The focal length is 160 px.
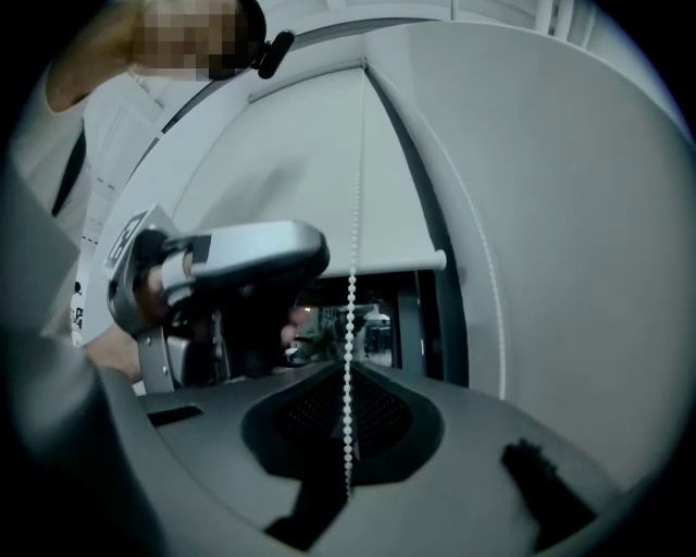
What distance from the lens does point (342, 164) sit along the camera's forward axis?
28.6cm

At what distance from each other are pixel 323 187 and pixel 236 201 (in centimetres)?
20.8

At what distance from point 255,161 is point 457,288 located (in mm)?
526

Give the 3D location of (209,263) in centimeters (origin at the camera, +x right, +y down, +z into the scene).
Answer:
(-7.8, -0.8, 7.5)

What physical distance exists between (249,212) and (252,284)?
0.870 feet

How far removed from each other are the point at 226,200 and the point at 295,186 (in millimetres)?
196

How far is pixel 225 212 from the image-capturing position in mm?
304

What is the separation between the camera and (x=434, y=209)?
0.220 m

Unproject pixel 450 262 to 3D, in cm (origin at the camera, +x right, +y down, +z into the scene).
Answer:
(13.4, -2.1, 19.6)

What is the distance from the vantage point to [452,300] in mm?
184

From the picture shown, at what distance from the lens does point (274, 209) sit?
268 mm

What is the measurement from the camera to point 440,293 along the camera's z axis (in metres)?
0.190

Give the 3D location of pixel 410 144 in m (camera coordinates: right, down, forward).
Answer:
(0.125, -0.274, 0.268)

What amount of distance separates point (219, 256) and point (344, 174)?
0.280 meters

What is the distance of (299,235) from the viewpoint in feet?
0.311

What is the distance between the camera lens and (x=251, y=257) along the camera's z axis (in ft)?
0.274

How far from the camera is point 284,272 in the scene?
0.098 metres
